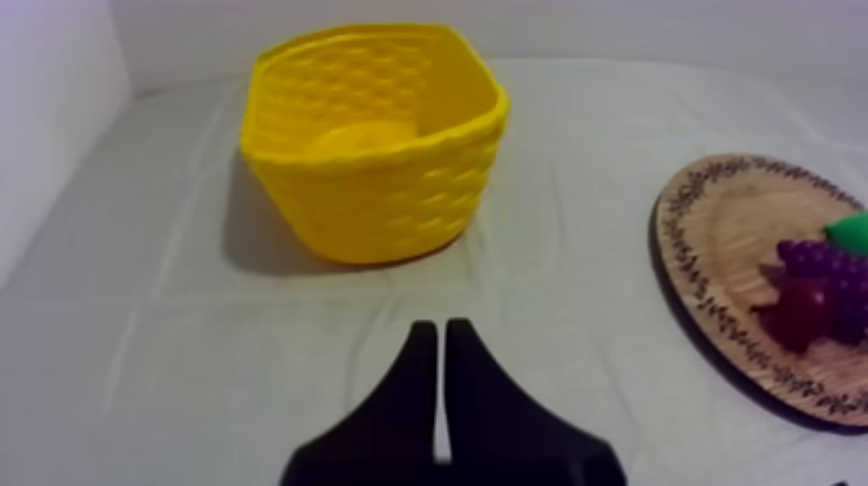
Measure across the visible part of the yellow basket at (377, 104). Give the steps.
True size ~ 17.5 cm
Edge pixels: (240, 144), (496, 144)
Size in pixels = 496 - 240 = 256 px
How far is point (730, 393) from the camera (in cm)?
28.6
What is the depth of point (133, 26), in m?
0.57
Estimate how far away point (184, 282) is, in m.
0.38
